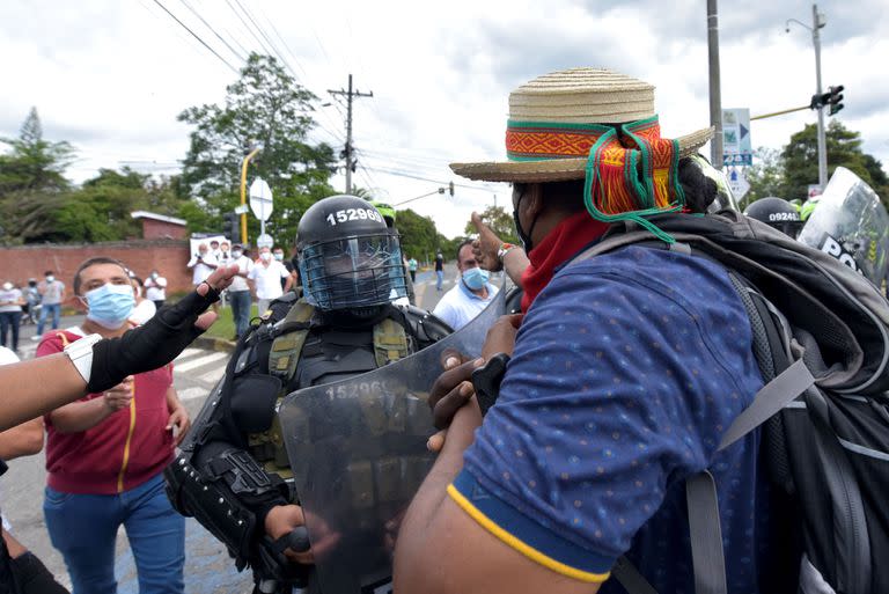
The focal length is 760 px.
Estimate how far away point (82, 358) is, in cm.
138.9
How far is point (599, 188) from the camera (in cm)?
109.3
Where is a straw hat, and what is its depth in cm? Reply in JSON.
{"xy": [568, 124], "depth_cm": 114.8}
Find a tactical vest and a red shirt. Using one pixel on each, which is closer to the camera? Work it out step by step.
Tactical vest: at (287, 368), depth ≈ 191.0 cm
Red shirt: at (112, 437), depth ≈ 221.9 cm
Depths: 191.0 < 221.9
Closer to the camera: tactical vest
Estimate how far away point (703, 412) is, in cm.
95.4
